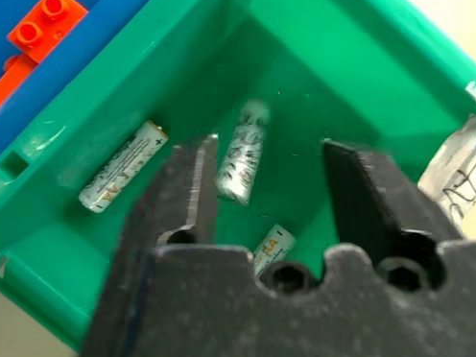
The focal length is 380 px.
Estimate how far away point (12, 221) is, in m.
0.119
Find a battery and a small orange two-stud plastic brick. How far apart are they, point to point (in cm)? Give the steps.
Battery: at (129, 159), depth ≈ 17.8 cm
Small orange two-stud plastic brick: at (54, 15), depth ≈ 16.0 cm
Gap across the image ≈ 6.8 cm
Depth gap = 17.8 − 16.0 = 1.8 cm
Straight-line distance = √(gap across the image² + depth gap²) = √(6.8² + 1.8²) = 7.0 cm
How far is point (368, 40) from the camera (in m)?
0.131
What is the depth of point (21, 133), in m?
0.106
